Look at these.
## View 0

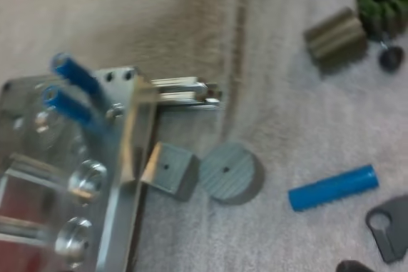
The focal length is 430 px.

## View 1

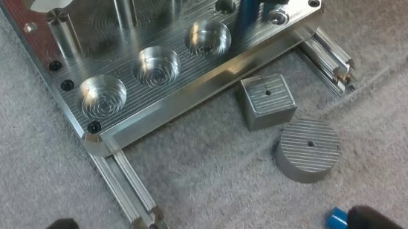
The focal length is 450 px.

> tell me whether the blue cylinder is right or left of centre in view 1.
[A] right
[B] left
A
